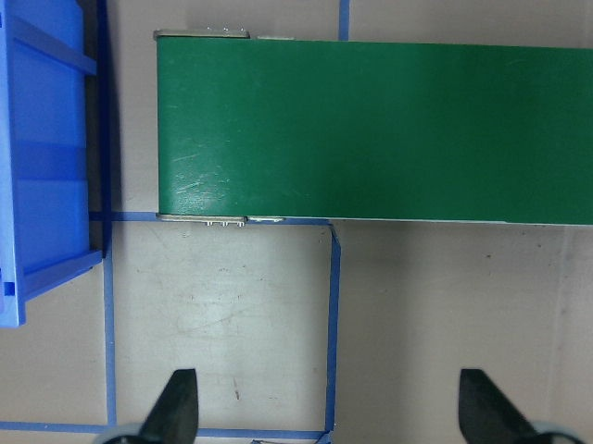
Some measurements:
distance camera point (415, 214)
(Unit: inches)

14.8 in.

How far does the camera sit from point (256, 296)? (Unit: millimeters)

459 mm.

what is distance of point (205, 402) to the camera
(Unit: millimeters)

473 mm.

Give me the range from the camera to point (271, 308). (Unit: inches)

18.1 in.

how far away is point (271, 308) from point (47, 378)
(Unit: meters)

0.260 m.

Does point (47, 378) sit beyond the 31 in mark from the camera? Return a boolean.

False

